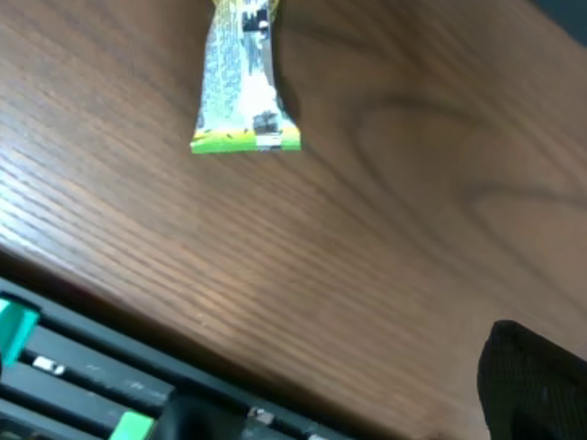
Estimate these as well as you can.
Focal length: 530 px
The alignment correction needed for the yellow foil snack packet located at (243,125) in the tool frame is 0.2 in right and 1.1 in down.
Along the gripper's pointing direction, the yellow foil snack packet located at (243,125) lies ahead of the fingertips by 6.9 in.
